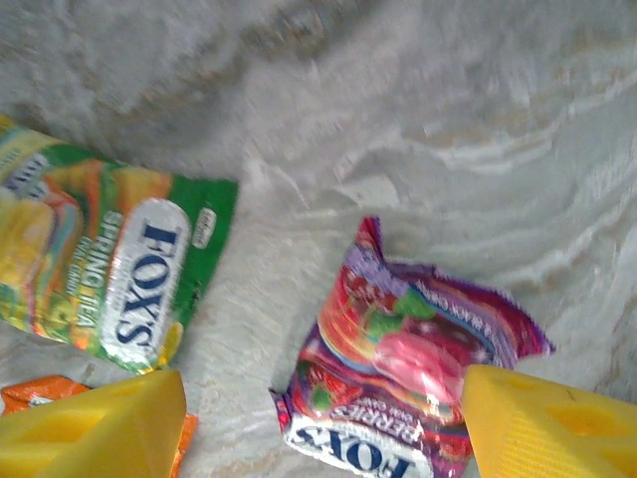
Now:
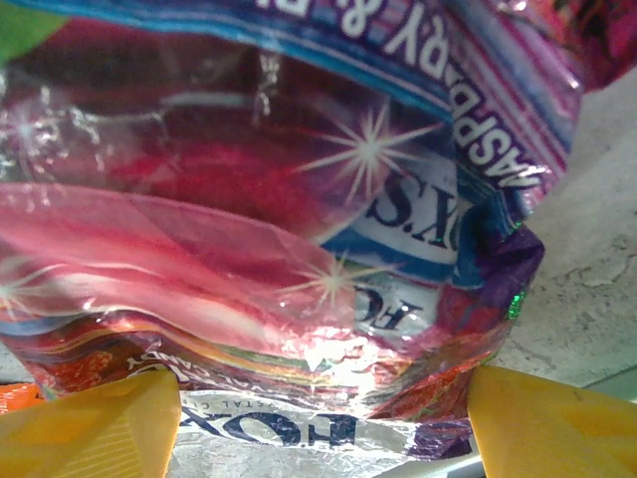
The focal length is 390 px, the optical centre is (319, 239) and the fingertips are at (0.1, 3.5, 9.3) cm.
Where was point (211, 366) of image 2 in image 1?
[397, 405]
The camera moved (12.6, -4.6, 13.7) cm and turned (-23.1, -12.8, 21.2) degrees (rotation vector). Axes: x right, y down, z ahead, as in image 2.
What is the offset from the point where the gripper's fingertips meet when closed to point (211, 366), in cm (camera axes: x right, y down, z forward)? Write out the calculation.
In image 1: (397, 405)
Lens distortion: small
Corrected for the turn = (397, 405) rotated by (23.1, 12.8, -21.2) degrees = (512, 192)
Parallax in x = 512 - 211 = 301 px
Pixels from centre = 512 - 319 = 193 px
Depth = (focal length * move right - pixels from centre * move ahead) / parallax = (390 * 12.6 - 193 * 13.7) / 301 = (4914 - 2644.1) / 301 = 2269.9 / 301 = 7.5 cm
Right of the camera = (x - centre x) * depth / focal length = (211 - 319) * 7.5 / 390 = -2.1 cm
Down from the camera = (y - centre y) * depth / focal length = (366 - 239) * 7.5 / 390 = 2.4 cm
From the fingertips = (right, down, depth) - fingertips = (-2.1, 2.4, 7.5) - (0.1, 3.5, 9.3) = (-2.2, -1.1, -1.8) cm
Between the fingers? maybe
